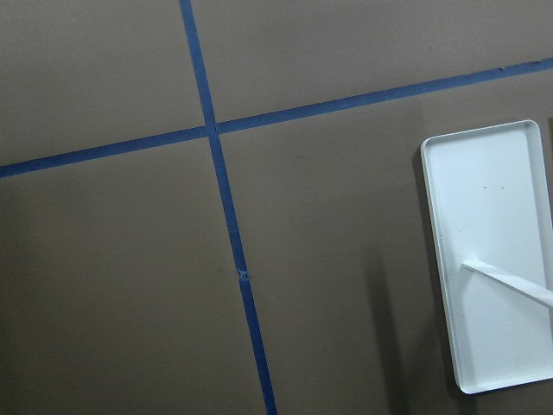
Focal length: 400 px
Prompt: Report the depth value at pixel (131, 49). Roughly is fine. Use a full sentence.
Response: In camera coordinates, pixel (131, 49) has a depth of 35 cm.

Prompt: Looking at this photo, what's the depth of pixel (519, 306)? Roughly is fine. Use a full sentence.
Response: From where the picture was taken, pixel (519, 306) is about 38 cm away.

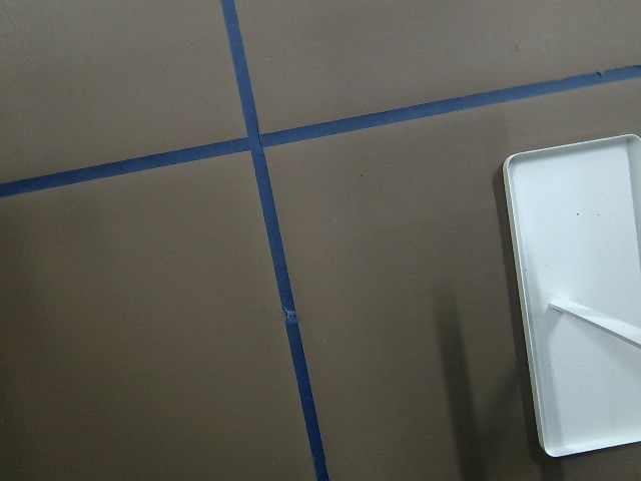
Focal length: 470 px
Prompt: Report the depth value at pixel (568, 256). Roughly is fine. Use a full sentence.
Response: In camera coordinates, pixel (568, 256) has a depth of 36 cm.

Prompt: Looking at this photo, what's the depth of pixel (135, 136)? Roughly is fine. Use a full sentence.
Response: From where the picture was taken, pixel (135, 136) is about 35 cm away.

